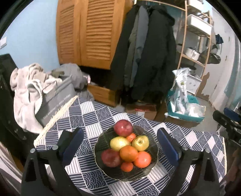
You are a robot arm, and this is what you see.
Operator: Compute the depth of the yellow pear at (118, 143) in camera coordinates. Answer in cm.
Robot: approx. 32.1 centimeters
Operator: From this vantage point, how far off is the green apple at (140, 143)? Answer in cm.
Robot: approx. 30.4 centimeters
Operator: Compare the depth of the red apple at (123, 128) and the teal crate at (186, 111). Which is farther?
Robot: the teal crate
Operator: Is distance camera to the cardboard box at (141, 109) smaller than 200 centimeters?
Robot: yep
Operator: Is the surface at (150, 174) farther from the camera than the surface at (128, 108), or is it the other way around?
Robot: the surface at (128, 108)
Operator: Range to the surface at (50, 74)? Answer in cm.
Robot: approx. 54.0 centimeters
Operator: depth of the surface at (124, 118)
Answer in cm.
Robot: approx. 45.3 centimeters
